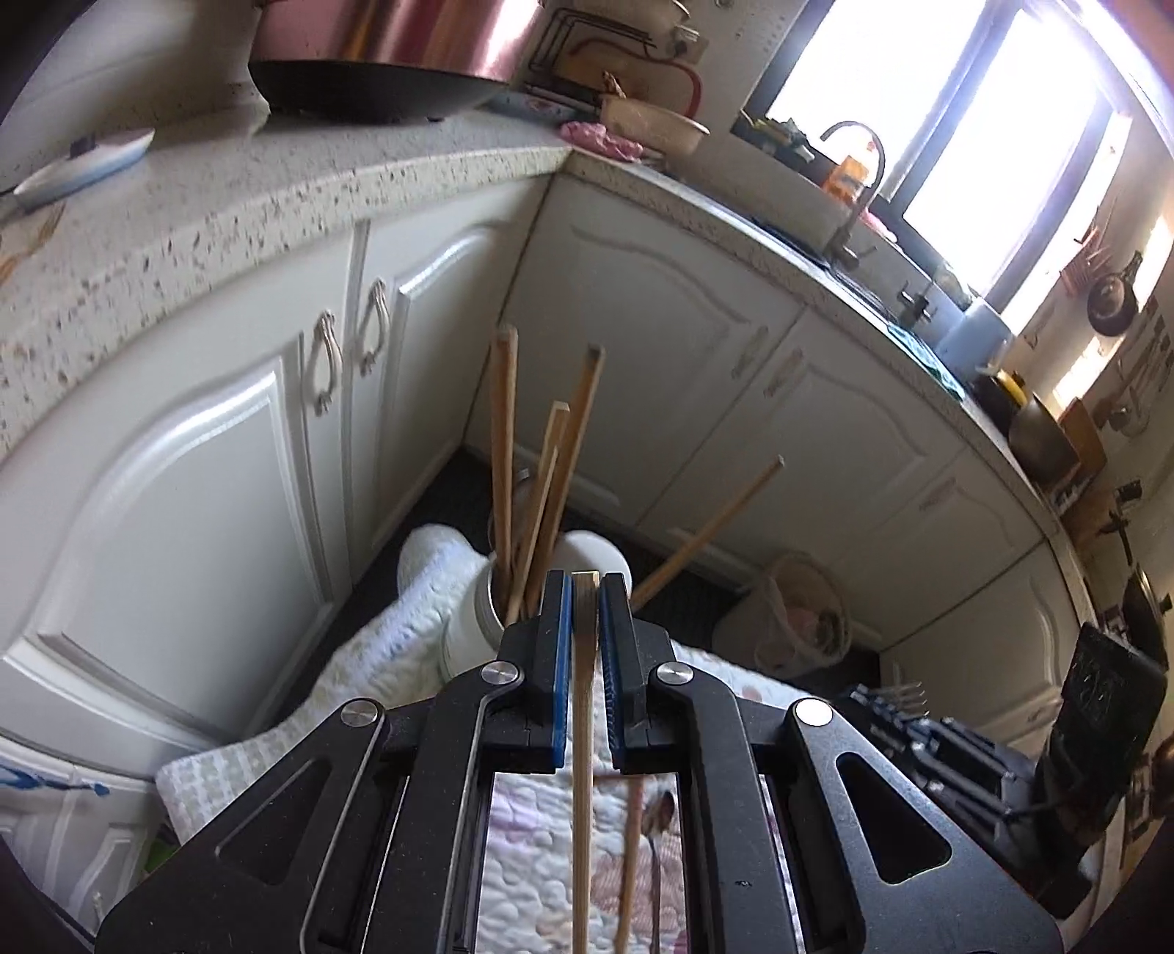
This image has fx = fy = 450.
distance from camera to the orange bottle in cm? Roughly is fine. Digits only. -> 85
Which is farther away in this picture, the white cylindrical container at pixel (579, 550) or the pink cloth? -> pink cloth
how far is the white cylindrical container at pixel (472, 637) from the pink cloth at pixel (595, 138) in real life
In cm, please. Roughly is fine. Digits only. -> 73
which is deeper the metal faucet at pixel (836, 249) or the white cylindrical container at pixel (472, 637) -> metal faucet
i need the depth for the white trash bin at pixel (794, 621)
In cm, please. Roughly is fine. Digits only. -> 91
